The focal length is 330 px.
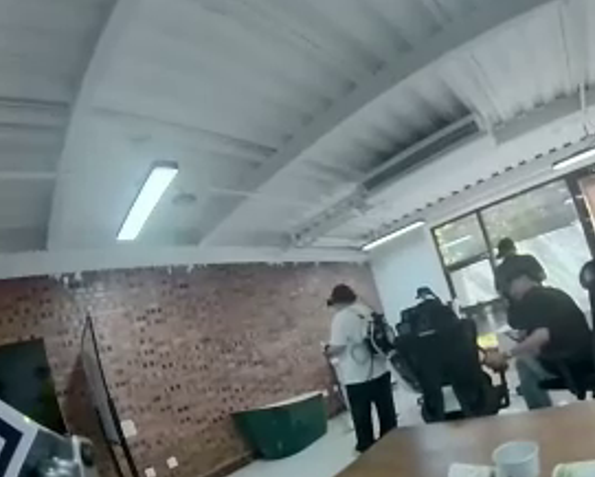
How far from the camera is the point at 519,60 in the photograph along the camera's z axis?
98.44 inches

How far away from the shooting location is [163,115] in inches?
101.90

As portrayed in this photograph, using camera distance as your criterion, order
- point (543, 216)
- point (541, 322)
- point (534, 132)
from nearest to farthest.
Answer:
point (541, 322), point (534, 132), point (543, 216)

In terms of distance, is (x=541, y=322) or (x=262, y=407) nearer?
(x=541, y=322)

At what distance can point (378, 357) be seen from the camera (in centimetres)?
276.8

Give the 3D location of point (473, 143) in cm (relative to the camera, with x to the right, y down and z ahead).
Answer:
(167.8, -102.7, 304.2)

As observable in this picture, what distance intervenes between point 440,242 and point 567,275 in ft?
7.564

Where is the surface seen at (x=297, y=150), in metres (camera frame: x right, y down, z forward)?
(-0.014, -0.794, 3.128)

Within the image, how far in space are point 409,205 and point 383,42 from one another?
342.1 cm

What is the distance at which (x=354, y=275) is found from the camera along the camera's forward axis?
20.334 feet

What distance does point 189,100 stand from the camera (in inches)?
99.61

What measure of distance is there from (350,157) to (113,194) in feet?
7.957

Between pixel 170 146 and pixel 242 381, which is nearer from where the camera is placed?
pixel 170 146

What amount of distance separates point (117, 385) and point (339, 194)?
11.220ft

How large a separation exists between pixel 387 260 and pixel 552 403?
4.584 meters

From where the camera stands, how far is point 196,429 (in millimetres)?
3369

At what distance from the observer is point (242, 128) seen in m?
2.985

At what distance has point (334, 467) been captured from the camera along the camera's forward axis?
2571mm

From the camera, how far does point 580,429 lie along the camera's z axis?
44.7 cm

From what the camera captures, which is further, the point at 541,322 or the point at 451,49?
the point at 451,49

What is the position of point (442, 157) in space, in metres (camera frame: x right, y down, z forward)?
(1.427, -0.892, 3.229)

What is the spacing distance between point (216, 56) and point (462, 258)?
4808 millimetres

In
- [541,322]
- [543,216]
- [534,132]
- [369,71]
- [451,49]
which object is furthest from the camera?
[543,216]
